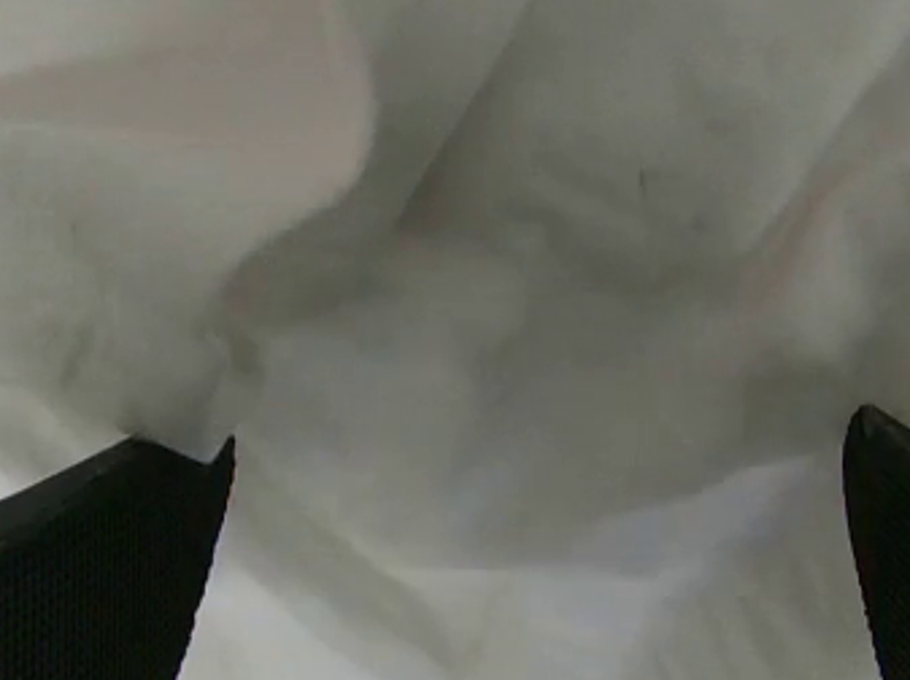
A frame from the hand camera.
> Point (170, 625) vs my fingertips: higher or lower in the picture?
Lower.
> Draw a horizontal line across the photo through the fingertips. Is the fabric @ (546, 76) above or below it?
Above.
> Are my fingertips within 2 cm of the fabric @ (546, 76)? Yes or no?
No.
